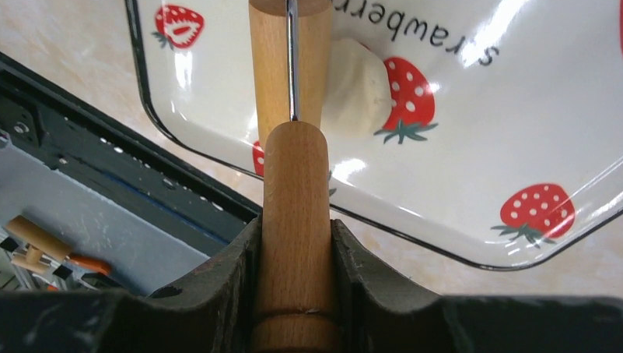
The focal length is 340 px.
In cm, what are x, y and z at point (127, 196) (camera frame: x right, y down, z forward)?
(-23.6, 2.6, 42.7)

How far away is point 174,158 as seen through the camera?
0.358 metres

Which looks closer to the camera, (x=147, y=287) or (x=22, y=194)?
(x=22, y=194)

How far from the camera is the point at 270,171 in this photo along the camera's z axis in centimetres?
13.4

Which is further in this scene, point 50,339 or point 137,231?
point 137,231

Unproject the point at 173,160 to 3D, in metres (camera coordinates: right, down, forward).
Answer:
(-0.149, -0.018, 0.362)

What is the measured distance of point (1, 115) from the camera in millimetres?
384

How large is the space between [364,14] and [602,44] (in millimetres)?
124

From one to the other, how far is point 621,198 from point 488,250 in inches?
4.03

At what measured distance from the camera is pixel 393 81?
22.1 cm

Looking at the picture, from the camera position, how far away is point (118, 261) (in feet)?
1.951

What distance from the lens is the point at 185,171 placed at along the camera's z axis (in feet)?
1.218

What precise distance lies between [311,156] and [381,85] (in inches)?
4.26

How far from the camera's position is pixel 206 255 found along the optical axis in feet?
1.554

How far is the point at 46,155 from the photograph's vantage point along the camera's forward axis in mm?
421

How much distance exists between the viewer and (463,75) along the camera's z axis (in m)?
0.204

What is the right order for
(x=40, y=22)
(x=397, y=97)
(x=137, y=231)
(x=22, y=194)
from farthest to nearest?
1. (x=22, y=194)
2. (x=137, y=231)
3. (x=40, y=22)
4. (x=397, y=97)

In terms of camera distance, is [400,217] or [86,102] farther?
[86,102]

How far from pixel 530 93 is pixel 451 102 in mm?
44

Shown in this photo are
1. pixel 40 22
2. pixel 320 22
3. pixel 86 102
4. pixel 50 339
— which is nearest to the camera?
pixel 50 339

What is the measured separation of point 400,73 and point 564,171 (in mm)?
131

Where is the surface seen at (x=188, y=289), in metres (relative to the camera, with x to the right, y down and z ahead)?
(-0.026, 0.024, 0.070)

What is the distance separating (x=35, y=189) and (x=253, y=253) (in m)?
0.567
